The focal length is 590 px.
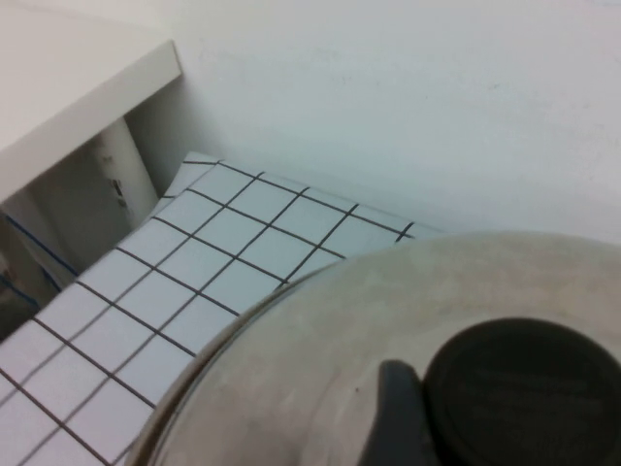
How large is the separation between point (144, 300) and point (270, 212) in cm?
12.4

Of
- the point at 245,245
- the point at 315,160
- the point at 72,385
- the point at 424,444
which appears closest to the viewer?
the point at 424,444

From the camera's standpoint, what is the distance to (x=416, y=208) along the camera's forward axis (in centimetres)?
47.5

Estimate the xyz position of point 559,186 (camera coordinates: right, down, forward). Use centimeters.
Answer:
(16.6, -3.9, 39.2)

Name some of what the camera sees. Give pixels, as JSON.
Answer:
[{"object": "knob", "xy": [529, 389]}]

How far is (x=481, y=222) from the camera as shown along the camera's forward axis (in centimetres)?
45.0

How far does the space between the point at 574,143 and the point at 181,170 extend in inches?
13.26

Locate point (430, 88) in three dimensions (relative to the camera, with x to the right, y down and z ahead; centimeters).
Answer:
(8.3, -10.7, 40.2)

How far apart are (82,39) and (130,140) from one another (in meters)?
0.101

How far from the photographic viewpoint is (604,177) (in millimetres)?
369

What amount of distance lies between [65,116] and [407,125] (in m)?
0.276

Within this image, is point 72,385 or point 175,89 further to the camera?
point 175,89

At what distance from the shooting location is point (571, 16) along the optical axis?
1.043ft

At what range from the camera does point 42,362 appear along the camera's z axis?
369 millimetres

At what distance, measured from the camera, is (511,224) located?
0.432 m

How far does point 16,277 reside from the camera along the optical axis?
1.108m

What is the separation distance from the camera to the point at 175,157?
0.660m

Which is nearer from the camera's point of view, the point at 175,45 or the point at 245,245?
the point at 245,245
